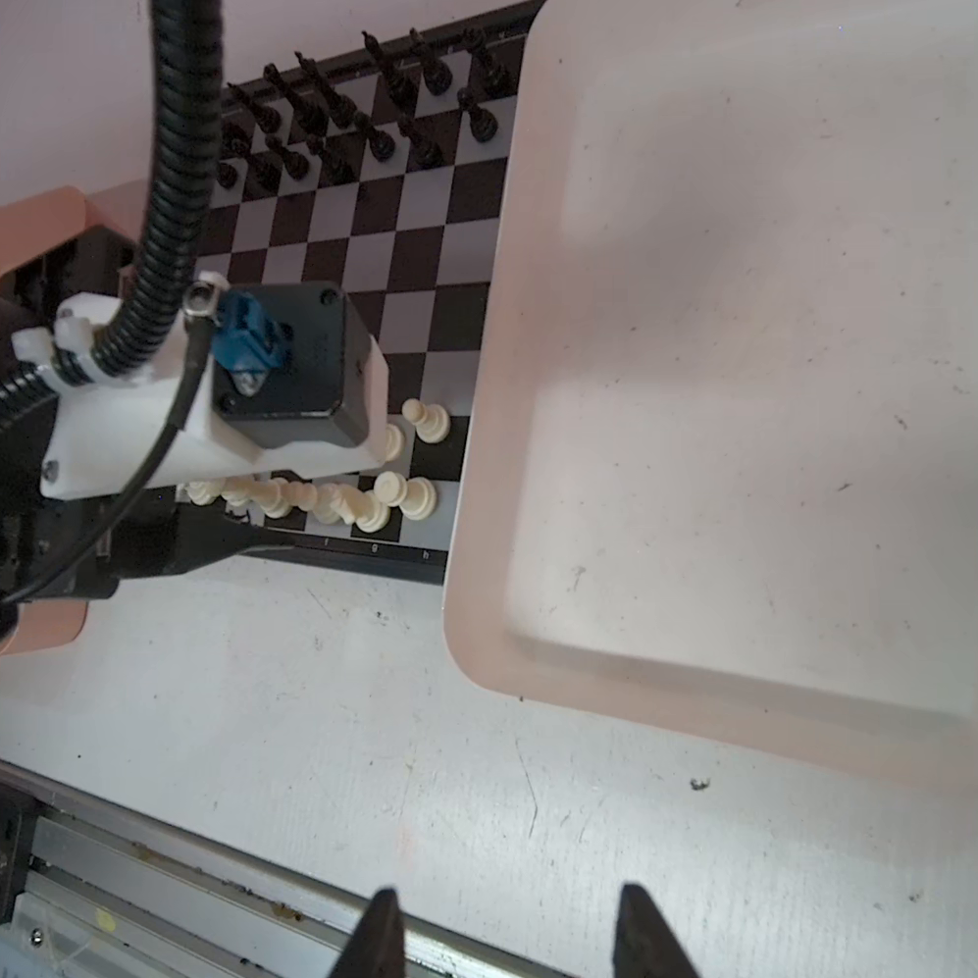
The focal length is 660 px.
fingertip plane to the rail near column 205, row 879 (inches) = 6.9
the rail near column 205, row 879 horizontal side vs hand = left
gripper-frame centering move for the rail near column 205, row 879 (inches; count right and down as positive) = [-6.0, 8.4]
